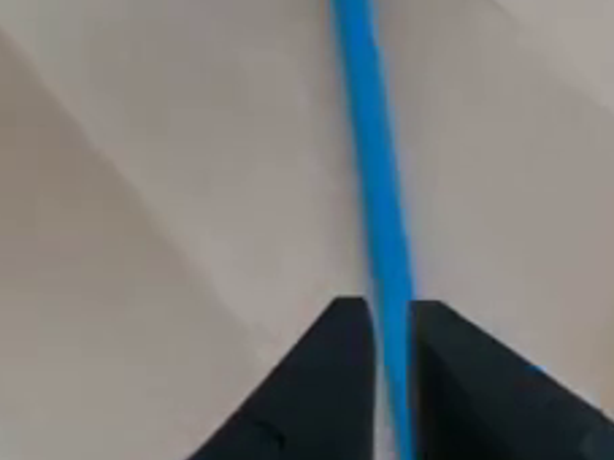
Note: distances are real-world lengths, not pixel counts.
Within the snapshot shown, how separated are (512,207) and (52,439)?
0.106m

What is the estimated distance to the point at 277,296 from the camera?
0.179 meters

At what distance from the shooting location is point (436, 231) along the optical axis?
187mm

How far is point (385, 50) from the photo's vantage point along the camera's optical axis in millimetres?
200

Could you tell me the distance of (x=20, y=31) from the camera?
0.191m

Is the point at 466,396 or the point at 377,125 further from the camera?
the point at 377,125

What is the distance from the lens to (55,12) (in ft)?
0.635

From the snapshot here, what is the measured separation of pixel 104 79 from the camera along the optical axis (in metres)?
0.190

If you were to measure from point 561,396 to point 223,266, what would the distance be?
107 mm

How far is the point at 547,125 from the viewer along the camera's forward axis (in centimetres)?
19.8

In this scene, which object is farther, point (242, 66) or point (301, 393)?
point (242, 66)

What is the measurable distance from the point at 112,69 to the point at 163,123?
17 millimetres

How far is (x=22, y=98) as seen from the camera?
186 millimetres

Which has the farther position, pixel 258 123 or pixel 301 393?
pixel 258 123

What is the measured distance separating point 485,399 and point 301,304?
3.98 inches

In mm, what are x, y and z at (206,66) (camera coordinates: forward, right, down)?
(194, -22, -37)

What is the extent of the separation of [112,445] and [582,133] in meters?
0.122

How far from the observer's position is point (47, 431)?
6.52 inches

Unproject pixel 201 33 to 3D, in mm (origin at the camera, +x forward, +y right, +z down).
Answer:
(196, -24, -44)

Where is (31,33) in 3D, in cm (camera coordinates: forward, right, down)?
(19.1, -6.1, -4.4)

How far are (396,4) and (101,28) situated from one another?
68mm
